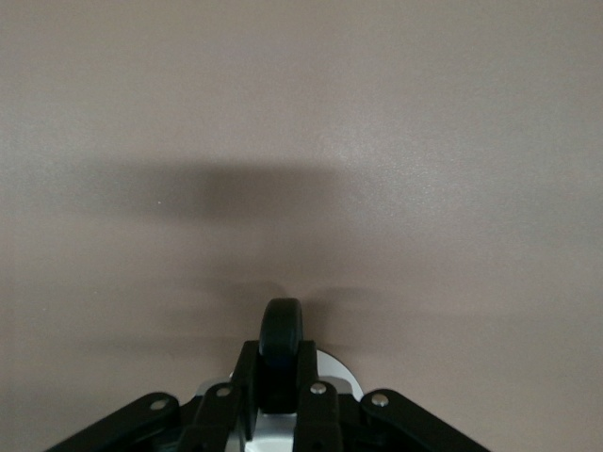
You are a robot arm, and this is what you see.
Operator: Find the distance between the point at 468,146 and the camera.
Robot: approximately 20.1 cm
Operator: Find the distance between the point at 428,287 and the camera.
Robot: approximately 21.1 cm
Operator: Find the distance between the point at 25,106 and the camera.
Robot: approximately 20.5 cm
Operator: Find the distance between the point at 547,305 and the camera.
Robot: approximately 21.0 cm
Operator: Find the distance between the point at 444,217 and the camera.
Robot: approximately 20.6 cm
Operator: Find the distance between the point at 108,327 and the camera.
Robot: approximately 21.9 cm
